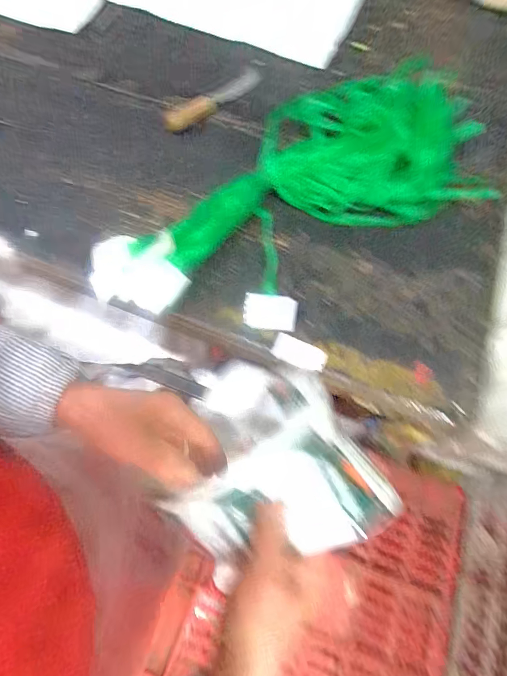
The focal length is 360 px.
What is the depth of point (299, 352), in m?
0.467
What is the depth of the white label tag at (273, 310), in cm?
47.3
